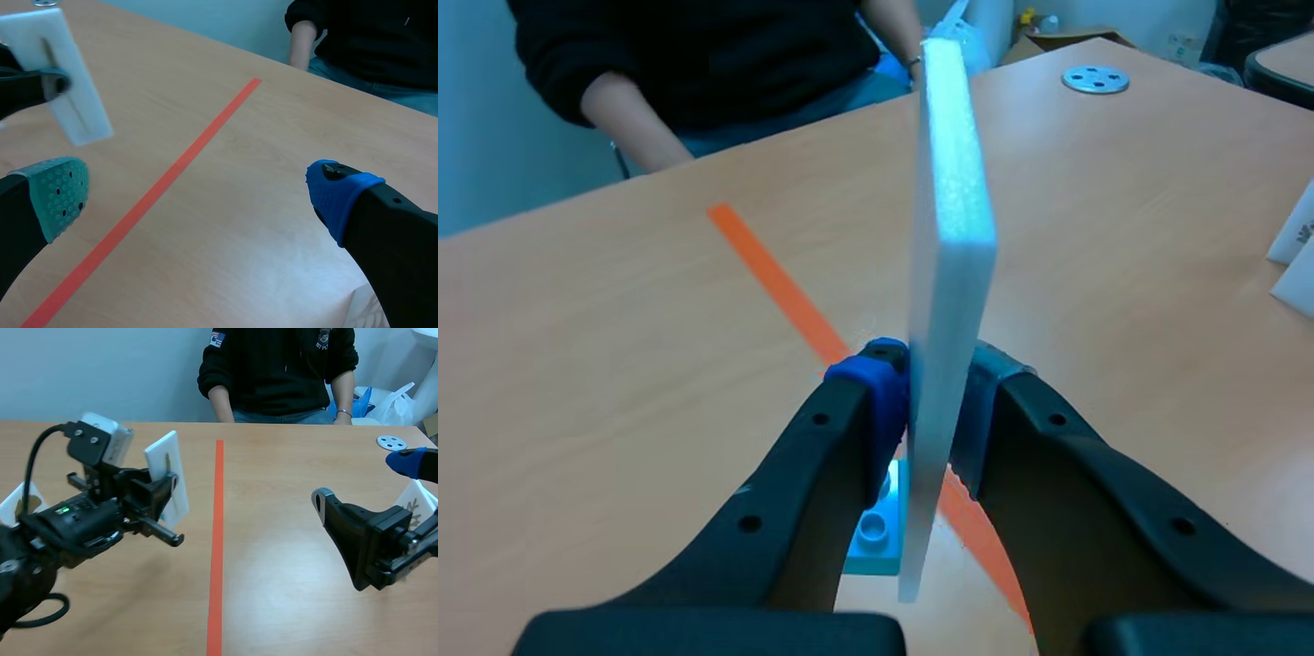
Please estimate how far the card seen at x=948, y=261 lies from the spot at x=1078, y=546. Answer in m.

0.045

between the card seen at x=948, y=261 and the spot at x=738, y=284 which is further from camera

spot at x=738, y=284

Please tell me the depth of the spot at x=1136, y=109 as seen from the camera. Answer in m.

0.578

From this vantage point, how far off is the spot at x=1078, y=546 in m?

0.076

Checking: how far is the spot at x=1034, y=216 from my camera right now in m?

0.447

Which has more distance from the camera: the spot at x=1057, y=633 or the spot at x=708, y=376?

spot at x=708, y=376

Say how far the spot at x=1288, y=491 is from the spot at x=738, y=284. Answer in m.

0.359

